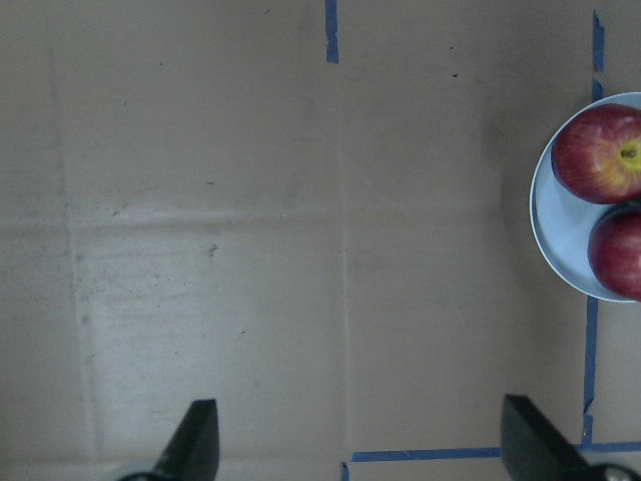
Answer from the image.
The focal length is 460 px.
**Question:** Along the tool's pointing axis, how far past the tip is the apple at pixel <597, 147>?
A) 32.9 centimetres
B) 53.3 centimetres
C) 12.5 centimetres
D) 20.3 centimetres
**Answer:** D

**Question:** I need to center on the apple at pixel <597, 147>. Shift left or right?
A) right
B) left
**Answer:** A

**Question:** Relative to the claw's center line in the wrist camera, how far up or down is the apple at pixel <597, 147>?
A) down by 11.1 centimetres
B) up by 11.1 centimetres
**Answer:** B

